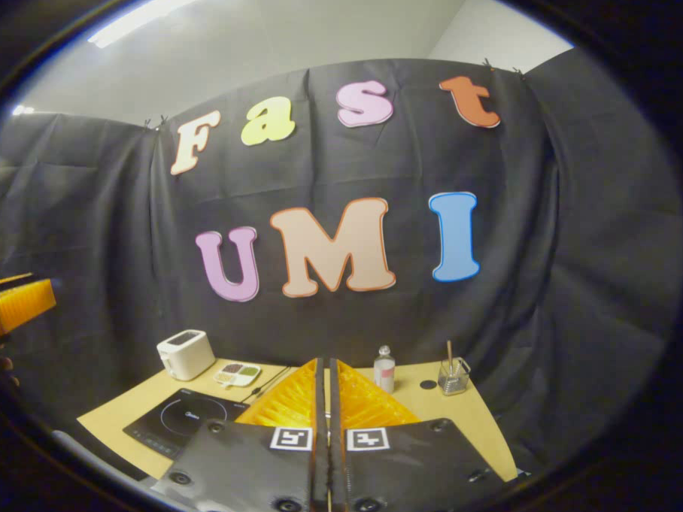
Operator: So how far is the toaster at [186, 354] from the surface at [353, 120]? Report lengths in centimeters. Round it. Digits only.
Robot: 109
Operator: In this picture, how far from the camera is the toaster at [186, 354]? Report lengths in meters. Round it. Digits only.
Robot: 0.65
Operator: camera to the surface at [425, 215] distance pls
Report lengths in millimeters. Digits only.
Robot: 683
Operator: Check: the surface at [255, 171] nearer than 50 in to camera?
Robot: Yes
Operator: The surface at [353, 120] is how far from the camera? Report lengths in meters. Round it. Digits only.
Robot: 0.70
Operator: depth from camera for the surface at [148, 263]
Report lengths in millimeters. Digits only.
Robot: 731
